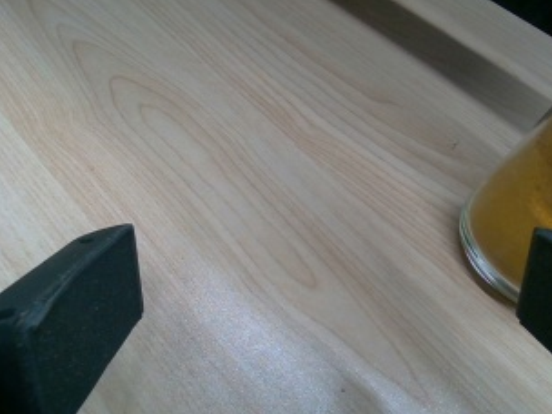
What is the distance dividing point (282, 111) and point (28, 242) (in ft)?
0.509

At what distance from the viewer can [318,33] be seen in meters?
0.334

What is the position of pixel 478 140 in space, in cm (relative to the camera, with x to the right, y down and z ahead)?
(15.4, -5.0, 29.3)

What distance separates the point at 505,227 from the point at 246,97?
16.2 cm

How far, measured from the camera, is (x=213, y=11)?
307 millimetres

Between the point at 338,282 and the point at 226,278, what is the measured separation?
1.98 inches

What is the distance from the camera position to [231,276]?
0.530 feet

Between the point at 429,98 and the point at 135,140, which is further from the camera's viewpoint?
the point at 429,98

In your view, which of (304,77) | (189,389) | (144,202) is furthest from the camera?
(304,77)

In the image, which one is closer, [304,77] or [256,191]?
[256,191]

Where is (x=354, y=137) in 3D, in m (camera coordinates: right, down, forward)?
(0.051, -0.045, 0.251)

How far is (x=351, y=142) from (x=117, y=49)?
15.2cm

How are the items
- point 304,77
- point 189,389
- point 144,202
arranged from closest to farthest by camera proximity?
1. point 189,389
2. point 144,202
3. point 304,77

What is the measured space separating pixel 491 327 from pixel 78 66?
251 mm

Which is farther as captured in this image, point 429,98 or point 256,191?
point 429,98

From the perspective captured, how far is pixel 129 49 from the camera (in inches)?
9.58

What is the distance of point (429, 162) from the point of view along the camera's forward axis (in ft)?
0.837

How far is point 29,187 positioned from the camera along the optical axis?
164 mm

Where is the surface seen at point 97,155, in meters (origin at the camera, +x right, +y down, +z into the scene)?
(-0.081, -0.024, 0.184)

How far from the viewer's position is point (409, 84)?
0.320 m

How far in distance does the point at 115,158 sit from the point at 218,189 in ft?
0.162

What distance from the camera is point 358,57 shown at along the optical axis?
1.074 ft

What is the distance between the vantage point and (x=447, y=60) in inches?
14.72
